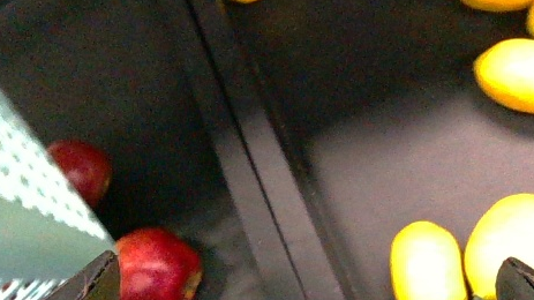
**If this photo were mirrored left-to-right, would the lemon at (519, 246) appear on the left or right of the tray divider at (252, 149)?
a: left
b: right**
a

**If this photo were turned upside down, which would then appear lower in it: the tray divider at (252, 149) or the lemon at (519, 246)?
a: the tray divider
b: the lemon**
a

